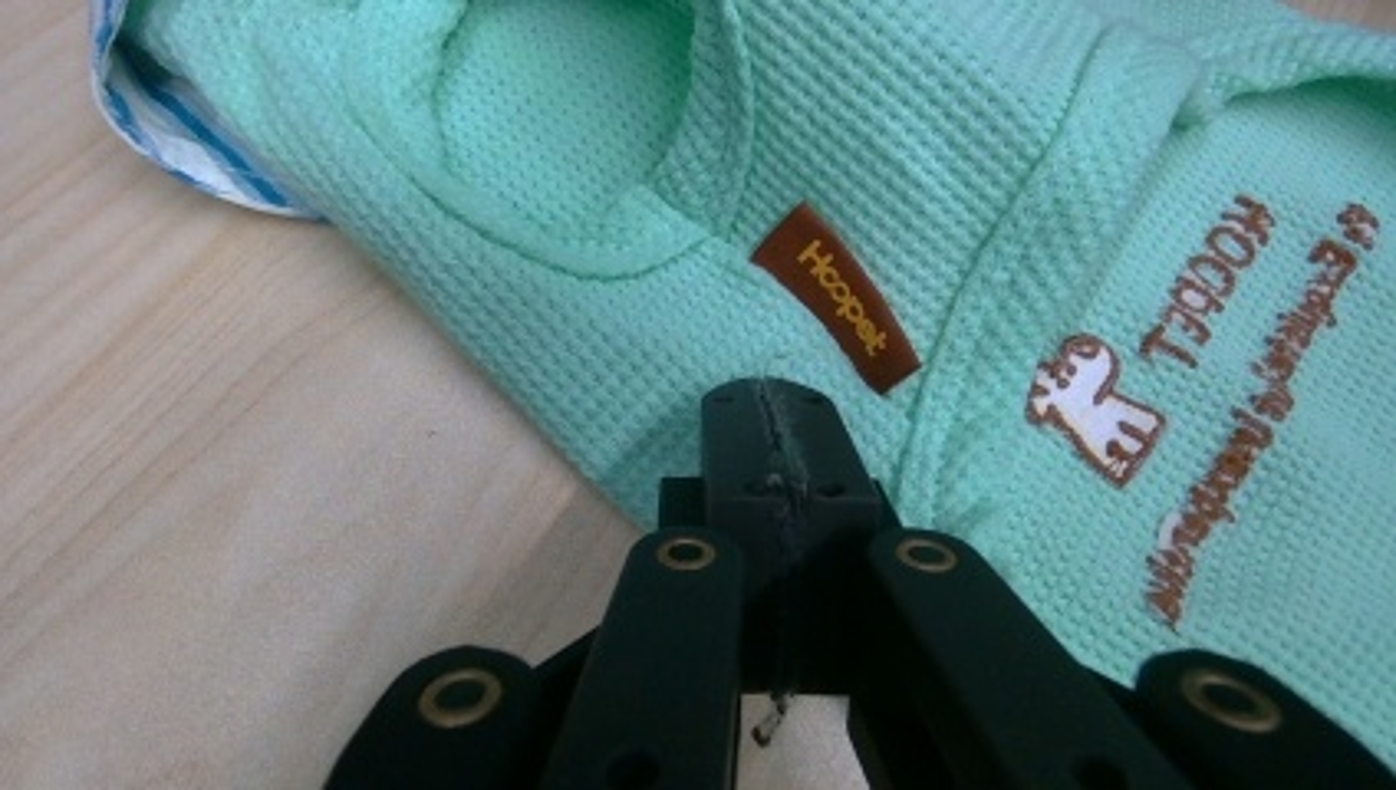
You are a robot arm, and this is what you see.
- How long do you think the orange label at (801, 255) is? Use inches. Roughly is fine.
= 1
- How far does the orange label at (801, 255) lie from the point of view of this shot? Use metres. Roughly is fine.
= 0.11
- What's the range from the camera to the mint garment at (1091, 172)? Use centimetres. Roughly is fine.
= 11
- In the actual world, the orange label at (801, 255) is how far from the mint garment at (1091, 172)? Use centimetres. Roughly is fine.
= 5
